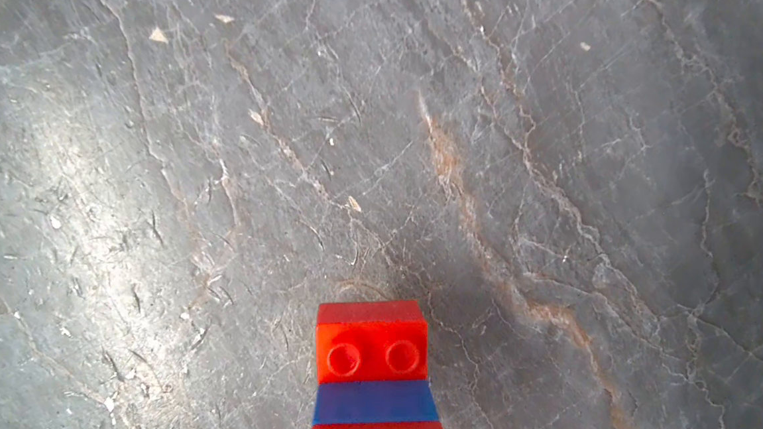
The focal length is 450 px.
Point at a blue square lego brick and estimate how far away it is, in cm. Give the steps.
Position in the image: (347, 402)
Opposite edges: (315, 403), (433, 399)
Size in pixels = sqrt((433 - 315)^2 + (403 - 399)^2) = 118 px
Actual size: about 3.0 cm
Distance from the camera = focal length * actual size / size in pixels = 450 * 3.0 / 118 = 11.4 cm
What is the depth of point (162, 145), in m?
0.165
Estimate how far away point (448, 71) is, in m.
0.167
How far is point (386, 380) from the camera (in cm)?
12.2
